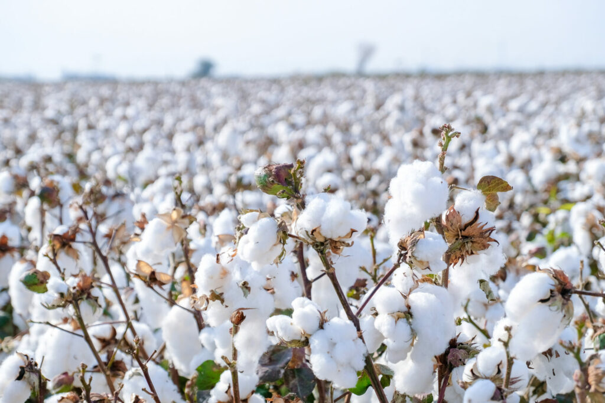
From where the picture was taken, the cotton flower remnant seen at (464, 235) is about 899 mm away.
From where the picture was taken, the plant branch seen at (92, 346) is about 1115 mm away.
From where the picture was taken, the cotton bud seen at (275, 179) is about 895 mm away.
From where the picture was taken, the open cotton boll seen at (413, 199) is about 895 mm away.
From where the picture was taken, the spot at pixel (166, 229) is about 1146 mm away.
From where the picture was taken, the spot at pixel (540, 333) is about 854 mm away.
